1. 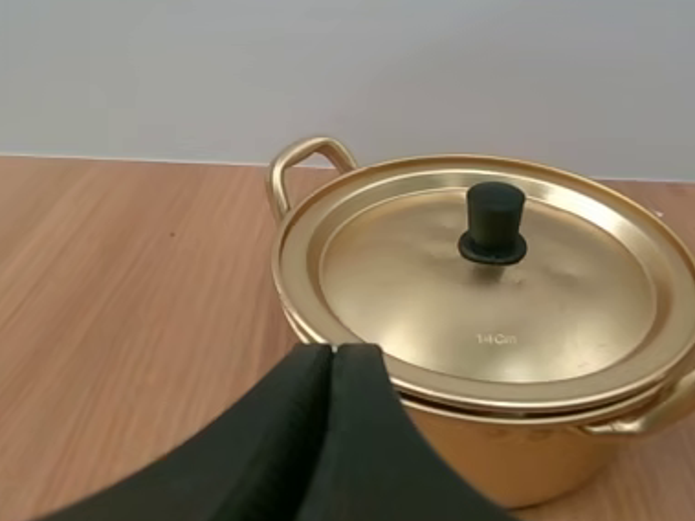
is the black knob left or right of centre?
Right.
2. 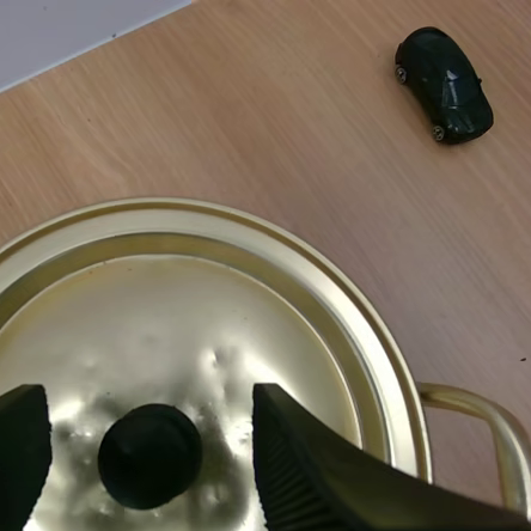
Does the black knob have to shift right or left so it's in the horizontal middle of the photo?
Right.
